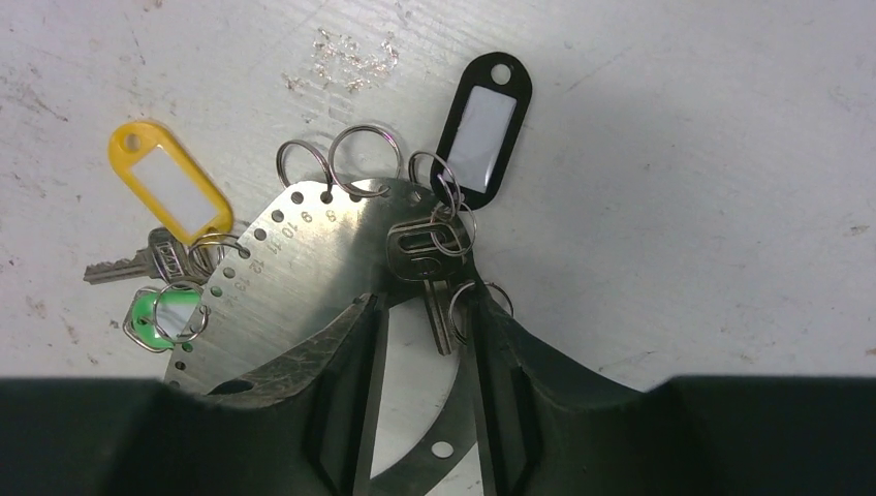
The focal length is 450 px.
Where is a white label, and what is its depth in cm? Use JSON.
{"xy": [491, 105], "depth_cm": 13.8}
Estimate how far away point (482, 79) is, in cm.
13.6
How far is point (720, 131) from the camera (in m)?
0.136
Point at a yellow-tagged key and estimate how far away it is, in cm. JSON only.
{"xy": [153, 164], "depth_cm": 15.4}
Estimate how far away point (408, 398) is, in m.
0.176
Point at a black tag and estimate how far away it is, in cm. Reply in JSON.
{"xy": [485, 147], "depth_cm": 14.3}
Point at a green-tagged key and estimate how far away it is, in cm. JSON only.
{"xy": [181, 300], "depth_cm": 17.1}
